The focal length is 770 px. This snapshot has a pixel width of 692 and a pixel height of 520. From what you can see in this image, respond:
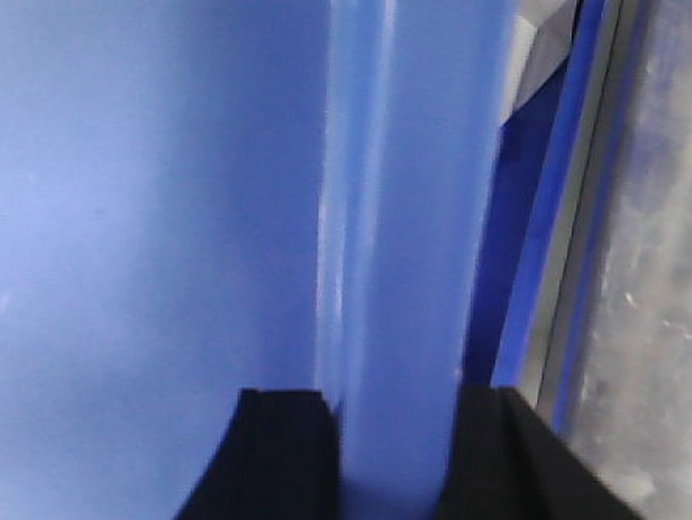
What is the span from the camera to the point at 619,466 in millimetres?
175

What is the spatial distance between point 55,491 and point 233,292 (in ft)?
0.190

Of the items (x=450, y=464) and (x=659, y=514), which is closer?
(x=450, y=464)

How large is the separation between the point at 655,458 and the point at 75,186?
14.0 cm

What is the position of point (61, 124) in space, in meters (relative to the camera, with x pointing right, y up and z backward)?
(-0.059, 0.029, -0.164)

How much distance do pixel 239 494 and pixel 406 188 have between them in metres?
0.038

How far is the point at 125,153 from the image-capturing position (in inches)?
6.47

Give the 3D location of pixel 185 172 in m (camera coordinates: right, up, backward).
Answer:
(-0.034, 0.019, -0.164)

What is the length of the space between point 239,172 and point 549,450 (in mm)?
95

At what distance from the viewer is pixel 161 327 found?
16.8cm

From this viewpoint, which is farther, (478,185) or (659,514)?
(659,514)

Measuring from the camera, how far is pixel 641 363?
0.178 metres

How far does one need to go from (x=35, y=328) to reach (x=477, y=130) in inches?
4.79

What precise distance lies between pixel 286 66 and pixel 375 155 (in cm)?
8.1

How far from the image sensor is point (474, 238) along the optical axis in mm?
87

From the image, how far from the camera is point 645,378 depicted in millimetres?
177

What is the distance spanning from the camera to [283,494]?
8.6cm

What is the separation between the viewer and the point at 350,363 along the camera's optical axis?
0.094 metres

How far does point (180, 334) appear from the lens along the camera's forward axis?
0.550ft

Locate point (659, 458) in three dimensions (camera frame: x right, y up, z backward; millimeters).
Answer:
(70, -44, -174)

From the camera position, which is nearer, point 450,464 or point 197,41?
point 450,464
